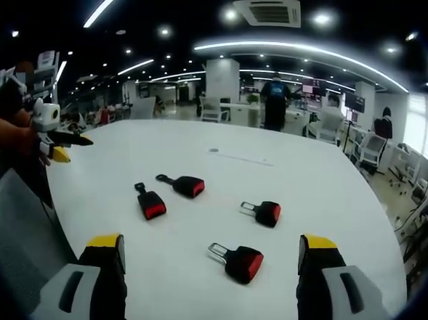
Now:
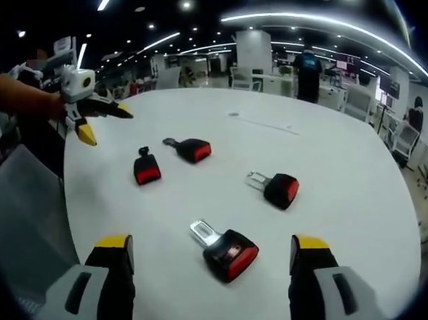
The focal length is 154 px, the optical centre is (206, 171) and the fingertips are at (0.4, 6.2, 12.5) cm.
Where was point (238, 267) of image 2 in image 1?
[253, 271]
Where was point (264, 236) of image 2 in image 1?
[263, 248]
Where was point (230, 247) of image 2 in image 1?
[245, 258]
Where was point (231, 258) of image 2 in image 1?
[247, 265]
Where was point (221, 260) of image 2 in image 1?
[239, 268]
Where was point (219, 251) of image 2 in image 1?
[238, 261]
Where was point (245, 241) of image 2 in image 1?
[255, 252]
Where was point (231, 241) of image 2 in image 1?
[244, 254]
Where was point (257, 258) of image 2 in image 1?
[263, 264]
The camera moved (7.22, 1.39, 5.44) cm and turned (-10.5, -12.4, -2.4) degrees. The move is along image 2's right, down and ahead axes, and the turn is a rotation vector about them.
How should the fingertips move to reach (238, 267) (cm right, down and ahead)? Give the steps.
Match in image 1: (253, 271)
Lens distortion: too large to triangulate
Depth: about 13.7 cm
Right of the camera: about 3.4 cm
Down from the camera: about 10.2 cm
Offset = (right, down, depth) - fingertips = (3.4, 10.2, 13.7) - (0.4, 6.2, 12.5) = (3.0, 4.0, 1.2) cm
Would closing now pinch that exact spot? no
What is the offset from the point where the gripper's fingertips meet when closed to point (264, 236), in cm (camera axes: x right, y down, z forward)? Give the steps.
Match in image 1: (263, 248)
Lens distortion: too large to triangulate
Depth: about 18.2 cm
Right of the camera: about 7.8 cm
Down from the camera: about 8.8 cm
Offset = (right, down, depth) - fingertips = (7.8, 8.8, 18.2) - (0.4, 6.2, 12.5) = (7.4, 2.6, 5.7) cm
Would closing now pinch that exact spot? no
